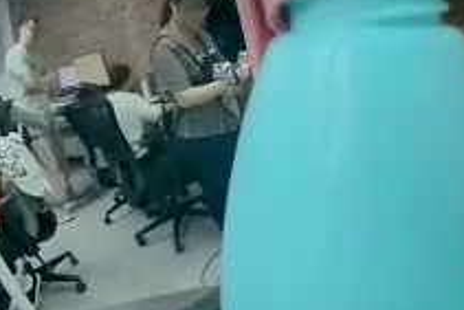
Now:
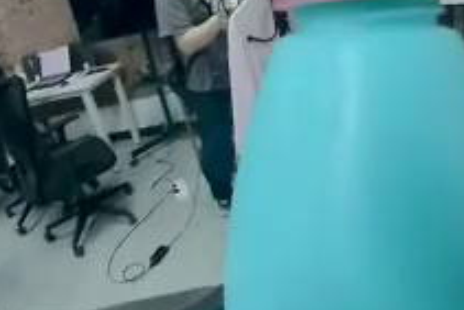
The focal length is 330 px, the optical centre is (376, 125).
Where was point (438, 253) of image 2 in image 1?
moved
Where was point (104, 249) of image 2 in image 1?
[202, 253]
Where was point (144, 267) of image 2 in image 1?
hidden
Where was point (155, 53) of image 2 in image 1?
hidden
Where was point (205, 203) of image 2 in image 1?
hidden
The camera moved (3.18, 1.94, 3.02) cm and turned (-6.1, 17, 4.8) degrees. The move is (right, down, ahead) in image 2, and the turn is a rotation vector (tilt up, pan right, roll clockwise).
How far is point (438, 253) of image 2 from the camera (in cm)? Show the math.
Match in image 1: it moved, so can't triangulate
Depth by eye ≈ 5.3 cm
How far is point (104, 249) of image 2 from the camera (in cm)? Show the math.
Match in image 1: (202, 253)
Lens distortion: too large to triangulate
Depth by eye ≈ 160.3 cm
